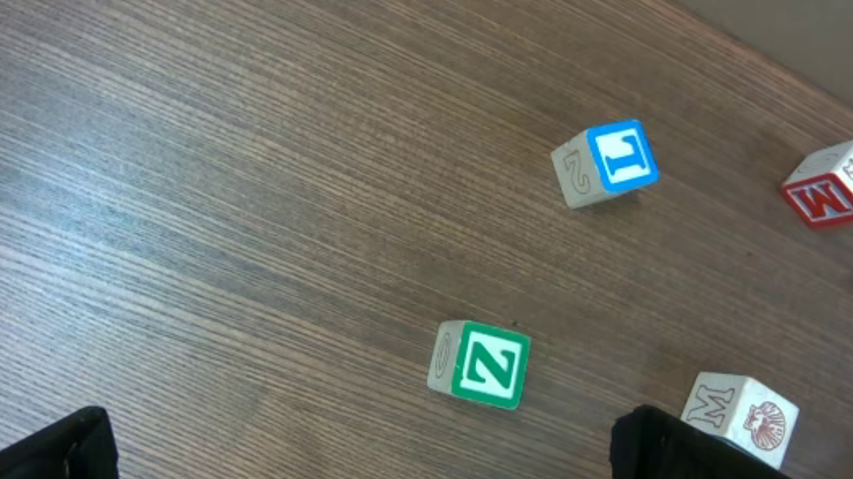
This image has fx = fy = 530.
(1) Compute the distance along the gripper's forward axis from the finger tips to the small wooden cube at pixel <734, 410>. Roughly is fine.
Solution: 10 centimeters
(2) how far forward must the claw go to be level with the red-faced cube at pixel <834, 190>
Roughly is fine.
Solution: 18 centimeters
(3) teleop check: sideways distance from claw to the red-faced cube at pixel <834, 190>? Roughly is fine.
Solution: 24 centimeters right
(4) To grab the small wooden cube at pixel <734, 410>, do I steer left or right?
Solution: right
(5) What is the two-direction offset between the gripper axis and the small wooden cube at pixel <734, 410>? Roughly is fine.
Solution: 16 centimeters right, 9 centimeters down
